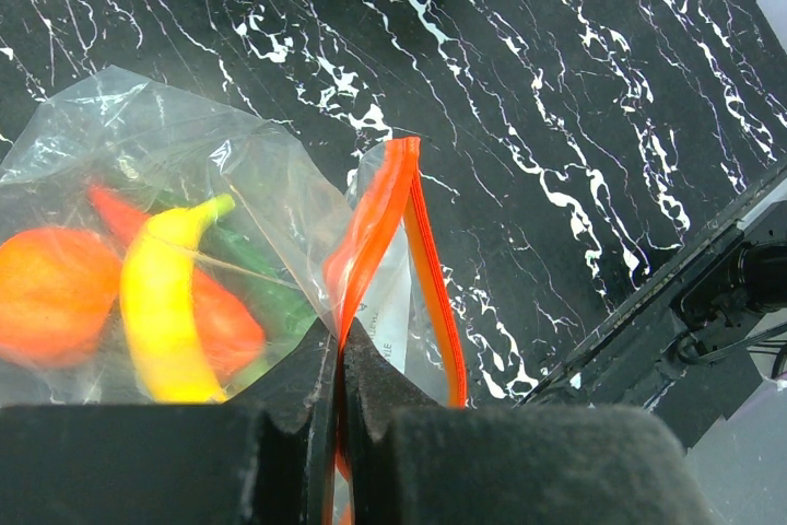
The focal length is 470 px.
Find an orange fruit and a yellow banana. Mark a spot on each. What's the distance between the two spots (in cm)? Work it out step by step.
Orange fruit: at (47, 287), depth ≈ 26.3 cm
Yellow banana: at (166, 352), depth ≈ 25.4 cm
Gap in the image plane ≈ 7.9 cm
Depth gap = 26.3 - 25.4 = 0.9 cm
Distance = √(gap in the image plane² + depth gap²) = √(7.9² + 0.9²) = 8.0 cm
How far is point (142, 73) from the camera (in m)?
0.308
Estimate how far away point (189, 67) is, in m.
0.318
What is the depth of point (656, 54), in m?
0.458
